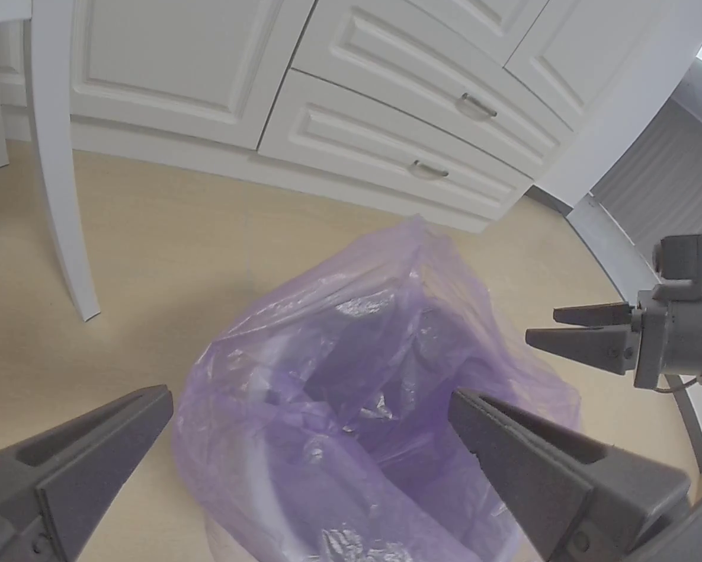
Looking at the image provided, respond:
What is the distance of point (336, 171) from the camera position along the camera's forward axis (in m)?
0.640

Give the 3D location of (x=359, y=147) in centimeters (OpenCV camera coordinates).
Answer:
(2.2, -27.5, 60.0)

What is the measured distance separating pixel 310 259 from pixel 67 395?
439 mm

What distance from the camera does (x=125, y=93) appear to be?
1.209 ft

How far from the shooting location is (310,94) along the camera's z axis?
1.558 ft

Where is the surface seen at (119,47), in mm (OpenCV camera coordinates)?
(-346, -351, 301)

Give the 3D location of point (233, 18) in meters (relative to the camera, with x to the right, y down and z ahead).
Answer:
(-0.164, -0.385, 0.332)

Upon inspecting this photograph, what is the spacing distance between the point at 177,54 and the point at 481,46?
54.6 cm

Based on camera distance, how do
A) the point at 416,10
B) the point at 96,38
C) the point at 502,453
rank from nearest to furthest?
the point at 502,453, the point at 96,38, the point at 416,10

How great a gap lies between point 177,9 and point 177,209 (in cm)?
33.0

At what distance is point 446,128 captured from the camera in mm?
609

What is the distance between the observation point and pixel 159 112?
16.32 inches

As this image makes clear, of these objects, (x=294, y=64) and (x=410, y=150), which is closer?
(x=294, y=64)

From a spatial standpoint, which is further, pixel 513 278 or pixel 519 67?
pixel 513 278

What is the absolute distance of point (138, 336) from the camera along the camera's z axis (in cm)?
33.5

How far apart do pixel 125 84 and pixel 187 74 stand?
11.2 cm

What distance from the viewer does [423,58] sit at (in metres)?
0.464

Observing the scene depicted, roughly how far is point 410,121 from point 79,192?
25.34 inches

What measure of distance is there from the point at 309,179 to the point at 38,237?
1.740ft

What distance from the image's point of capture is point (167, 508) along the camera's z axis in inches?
9.86

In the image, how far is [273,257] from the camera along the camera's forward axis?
528 mm

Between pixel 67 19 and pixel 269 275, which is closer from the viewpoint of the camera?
pixel 67 19

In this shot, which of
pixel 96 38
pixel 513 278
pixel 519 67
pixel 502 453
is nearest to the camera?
pixel 502 453
